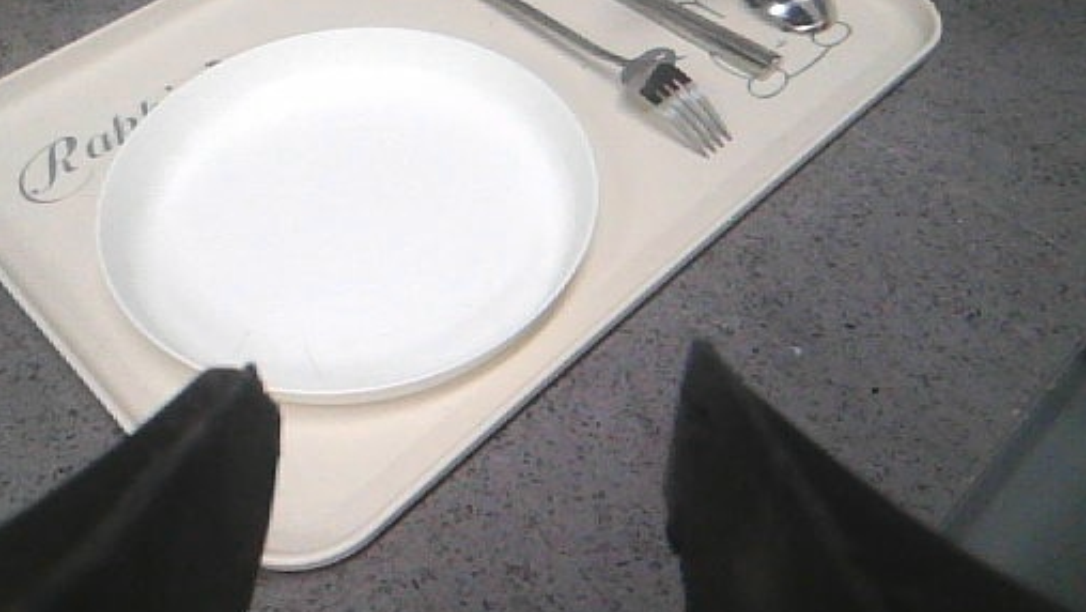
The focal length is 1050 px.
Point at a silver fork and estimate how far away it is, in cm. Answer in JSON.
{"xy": [650, 78], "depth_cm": 43.5}
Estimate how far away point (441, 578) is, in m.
0.31
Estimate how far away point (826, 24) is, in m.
0.48
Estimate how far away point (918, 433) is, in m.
0.34
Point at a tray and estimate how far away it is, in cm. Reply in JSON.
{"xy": [9, 163], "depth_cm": 42.8}
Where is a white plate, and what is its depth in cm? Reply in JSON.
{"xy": [351, 208], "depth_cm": 40.3}
